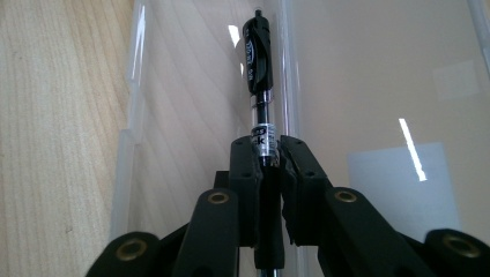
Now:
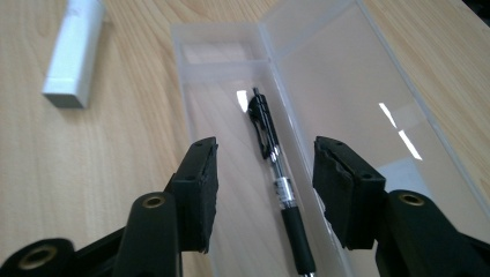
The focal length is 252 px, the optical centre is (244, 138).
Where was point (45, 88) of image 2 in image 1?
out of view
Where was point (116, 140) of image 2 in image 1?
[26, 58]
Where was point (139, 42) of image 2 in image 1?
out of view
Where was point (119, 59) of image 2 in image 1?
out of view
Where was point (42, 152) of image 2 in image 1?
out of view
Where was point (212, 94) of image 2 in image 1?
[180, 9]
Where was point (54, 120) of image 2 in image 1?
out of view
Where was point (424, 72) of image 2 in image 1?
[470, 18]
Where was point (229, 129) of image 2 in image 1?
[198, 63]
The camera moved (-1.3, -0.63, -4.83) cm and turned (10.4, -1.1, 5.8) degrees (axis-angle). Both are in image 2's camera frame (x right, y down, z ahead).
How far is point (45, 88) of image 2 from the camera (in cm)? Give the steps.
In image 1: out of view, so can't triangulate
Estimated depth ≈ 15.3 cm
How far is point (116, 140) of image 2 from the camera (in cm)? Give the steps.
In image 1: (26, 58)
Lens distortion: small
Corrected for the turn = (26, 58) rotated by (-10.4, 1.1, -5.8) degrees = (37, 128)
Parallax in x = 37 - 116 = -79 px
Pixels from centre = 37 - 244 = -207 px
Depth = (focal length × move right - pixels from centre × move ahead) / parallax = (252 × (-1.3) - (-207) × (-4.83)) / (-79) = (-327.6 - 999.81) / (-79) = -1327.41 / (-79) = 16.8 cm
